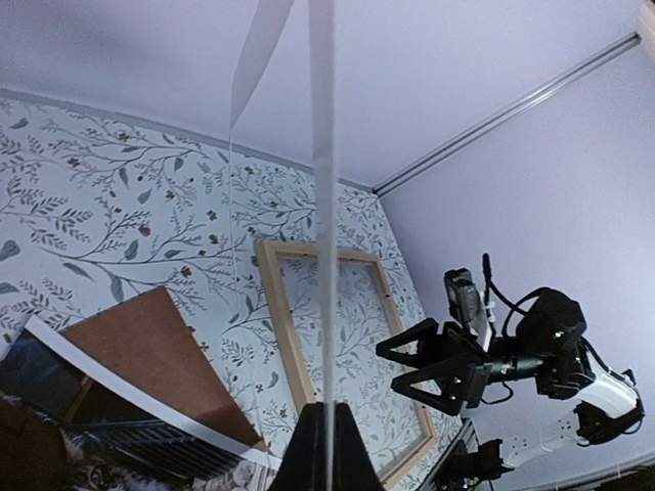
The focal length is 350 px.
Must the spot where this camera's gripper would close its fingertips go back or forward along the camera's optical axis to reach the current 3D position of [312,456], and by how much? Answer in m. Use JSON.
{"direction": "back", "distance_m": 0.028}

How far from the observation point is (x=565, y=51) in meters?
0.625

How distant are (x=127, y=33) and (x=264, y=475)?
56.2cm

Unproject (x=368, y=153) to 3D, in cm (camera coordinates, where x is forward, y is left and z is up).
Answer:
(83.8, -11.0, 21.4)

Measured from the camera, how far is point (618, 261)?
0.648 m

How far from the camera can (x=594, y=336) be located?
0.671 metres

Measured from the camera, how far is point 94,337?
11.33 inches

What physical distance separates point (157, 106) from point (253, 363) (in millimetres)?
396

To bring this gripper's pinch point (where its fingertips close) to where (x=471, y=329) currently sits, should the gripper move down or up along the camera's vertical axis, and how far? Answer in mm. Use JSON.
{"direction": "down", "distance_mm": 45}

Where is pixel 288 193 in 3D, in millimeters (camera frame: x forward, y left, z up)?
(664, 70, 90)

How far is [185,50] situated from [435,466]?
88.5 cm

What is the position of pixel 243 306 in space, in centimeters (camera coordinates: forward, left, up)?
(46.2, 11.1, -8.9)

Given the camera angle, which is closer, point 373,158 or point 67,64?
point 67,64

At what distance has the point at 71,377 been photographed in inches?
9.83

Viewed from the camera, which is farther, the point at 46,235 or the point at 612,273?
the point at 612,273

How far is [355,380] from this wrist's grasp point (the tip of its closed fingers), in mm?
514

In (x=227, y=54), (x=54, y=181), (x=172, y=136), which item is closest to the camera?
(x=54, y=181)

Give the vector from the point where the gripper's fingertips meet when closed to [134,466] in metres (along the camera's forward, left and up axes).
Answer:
(0.160, 0.184, -0.167)

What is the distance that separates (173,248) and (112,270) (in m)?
0.093

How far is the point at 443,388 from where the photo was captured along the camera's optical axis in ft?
1.069

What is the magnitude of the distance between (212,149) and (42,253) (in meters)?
0.336

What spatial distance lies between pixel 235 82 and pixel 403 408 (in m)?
0.664

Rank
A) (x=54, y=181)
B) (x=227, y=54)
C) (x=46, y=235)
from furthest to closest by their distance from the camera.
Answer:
(x=227, y=54) > (x=54, y=181) > (x=46, y=235)

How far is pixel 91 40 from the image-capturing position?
30.8 centimetres

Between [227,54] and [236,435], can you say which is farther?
[227,54]

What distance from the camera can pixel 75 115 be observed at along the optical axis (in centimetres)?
36.1

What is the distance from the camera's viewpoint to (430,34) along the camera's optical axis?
0.503 m
